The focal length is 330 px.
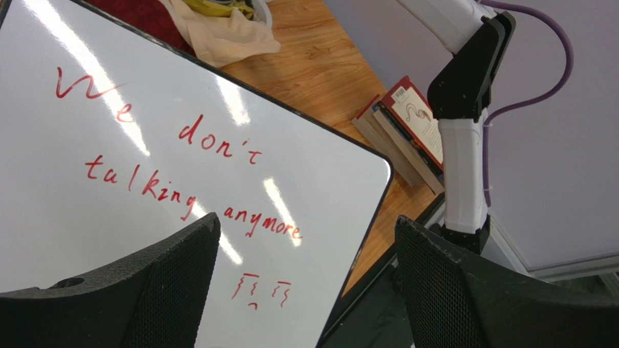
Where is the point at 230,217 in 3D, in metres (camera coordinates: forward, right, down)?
(0.363, -0.086, 0.048)

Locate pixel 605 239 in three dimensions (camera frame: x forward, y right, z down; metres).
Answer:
(0.708, 0.637, 0.141)

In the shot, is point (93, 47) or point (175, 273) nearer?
point (175, 273)

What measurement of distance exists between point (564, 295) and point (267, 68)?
653mm

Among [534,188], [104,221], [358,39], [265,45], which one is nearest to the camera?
[104,221]

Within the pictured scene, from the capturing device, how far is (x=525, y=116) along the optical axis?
724 mm

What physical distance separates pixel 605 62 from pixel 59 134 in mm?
843

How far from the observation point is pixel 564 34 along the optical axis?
61.7 centimetres

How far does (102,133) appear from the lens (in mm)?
303

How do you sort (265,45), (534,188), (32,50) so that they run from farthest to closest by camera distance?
(534,188)
(265,45)
(32,50)

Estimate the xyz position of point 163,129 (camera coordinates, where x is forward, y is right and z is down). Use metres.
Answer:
(0.323, -0.142, -0.044)

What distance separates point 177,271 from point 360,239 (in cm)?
35.5

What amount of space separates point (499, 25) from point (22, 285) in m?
0.560

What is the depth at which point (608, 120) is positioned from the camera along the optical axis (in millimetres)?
635

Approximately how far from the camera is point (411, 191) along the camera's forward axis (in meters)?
0.732

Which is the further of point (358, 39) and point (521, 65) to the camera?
point (358, 39)

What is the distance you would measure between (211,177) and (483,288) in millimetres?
310

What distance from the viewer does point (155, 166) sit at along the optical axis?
325 mm

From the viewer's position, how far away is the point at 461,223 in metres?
0.527

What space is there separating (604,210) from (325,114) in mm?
618

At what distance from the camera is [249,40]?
0.488m

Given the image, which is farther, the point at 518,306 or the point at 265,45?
the point at 265,45

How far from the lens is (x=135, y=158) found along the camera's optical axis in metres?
0.317
